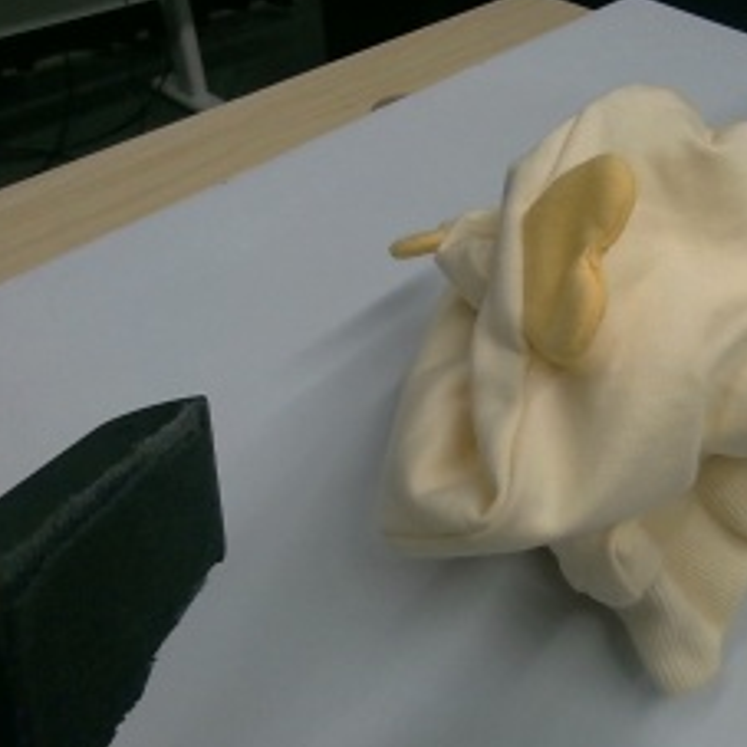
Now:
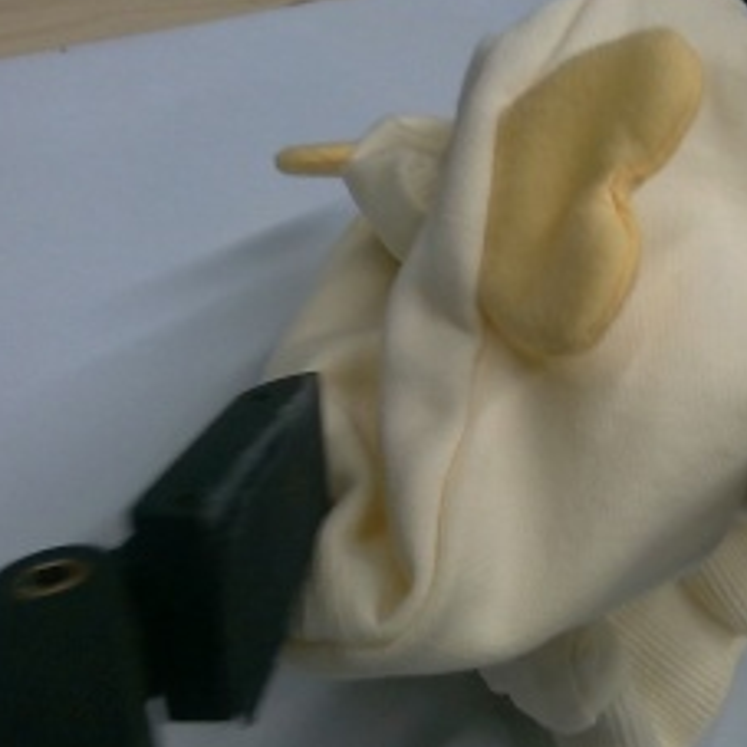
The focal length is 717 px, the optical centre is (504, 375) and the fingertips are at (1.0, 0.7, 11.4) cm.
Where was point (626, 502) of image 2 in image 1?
[619, 440]
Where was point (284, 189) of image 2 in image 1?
[395, 266]
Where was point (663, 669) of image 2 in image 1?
[696, 569]
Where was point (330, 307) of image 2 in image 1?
[438, 347]
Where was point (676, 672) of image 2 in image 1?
[707, 571]
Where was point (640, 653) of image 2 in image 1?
[676, 557]
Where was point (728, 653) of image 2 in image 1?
out of view
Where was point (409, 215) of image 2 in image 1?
[479, 282]
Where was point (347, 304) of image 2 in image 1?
[449, 343]
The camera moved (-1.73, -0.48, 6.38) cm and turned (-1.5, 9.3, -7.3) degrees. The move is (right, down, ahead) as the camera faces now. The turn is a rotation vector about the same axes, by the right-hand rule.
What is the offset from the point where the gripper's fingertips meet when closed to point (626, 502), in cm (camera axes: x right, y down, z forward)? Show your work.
In image 1: (619, 440)
Lens distortion: small
With the camera's turn undone = (619, 440) rotated by (1.5, -9.3, 7.3) degrees = (494, 427)
Parallax in x = 494 - 626 = -132 px
Pixels from centre = 494 - 504 = -10 px
Depth = (focal length * move right - pixels from centre * move ahead) / parallax = (717 * (-1.73) - (-10) * 6.38) / (-132) = (-1240.41 - (-63.8)) / (-132) = -1176.61 / (-132) = 8.9 cm
Right of the camera = (x - centre x) * depth / focal length = (626 - 504) * 8.9 / 717 = 1.5 cm
Down from the camera = (y - centre y) * depth / focal length = (502 - 375) * 8.9 / 717 = 1.6 cm
Offset = (right, down, depth) - fingertips = (1.5, 1.6, 8.9) - (1.0, 0.7, 11.4) = (0.5, 0.9, -2.5) cm
Between the fingers? maybe
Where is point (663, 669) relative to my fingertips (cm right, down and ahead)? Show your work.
In image 1: (696, 569)
Lens distortion: small
With the camera's turn undone = (696, 569) rotated by (1.5, -9.3, 7.3) degrees = (551, 559)
Parallax in x = 551 - 663 = -112 px
Pixels from centre = 551 - 504 = 47 px
Depth = (focal length * move right - pixels from centre * move ahead) / parallax = (717 * (-1.73) - 47 * 6.38) / (-112) = (-1240.41 - 299.86) / (-112) = -1540.27 / (-112) = 13.8 cm
Right of the camera = (x - centre x) * depth / focal length = (663 - 504) * 13.8 / 717 = 3.1 cm
Down from the camera = (y - centre y) * depth / focal length = (669 - 375) * 13.8 / 717 = 5.7 cm
Offset = (right, down, depth) - fingertips = (3.1, 5.7, 13.8) - (1.0, 0.7, 11.4) = (2.1, 5.0, 2.4) cm
Between the fingers? no
